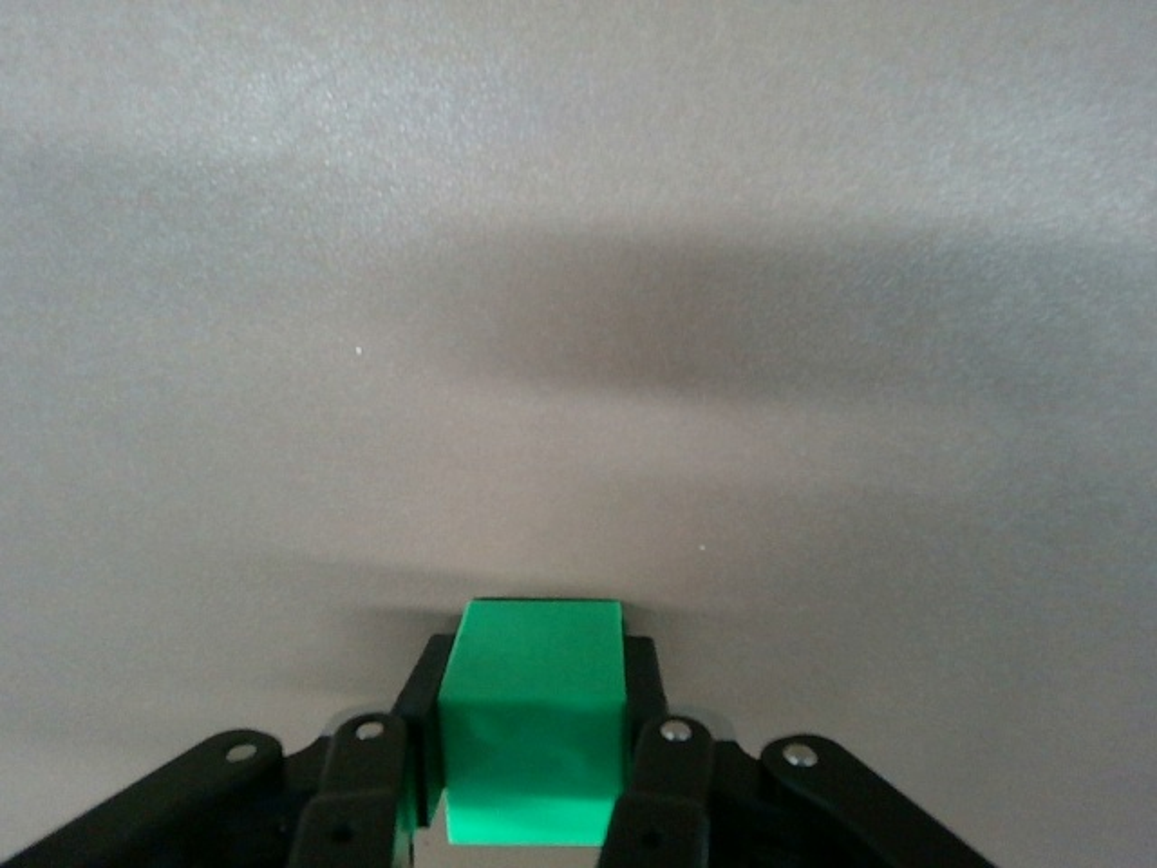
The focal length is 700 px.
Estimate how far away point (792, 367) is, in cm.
14.2
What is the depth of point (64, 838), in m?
0.090
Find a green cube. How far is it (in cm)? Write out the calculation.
Pixel: (532, 749)
Endpoints: (440, 723), (624, 723)
Apparent size = 624 − 440 = 184 px
True size ≈ 3.4 cm
Depth = focal length × true size / apparent size = 700 × 3.4 / 184 = 12.9 cm
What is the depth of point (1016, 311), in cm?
13.7
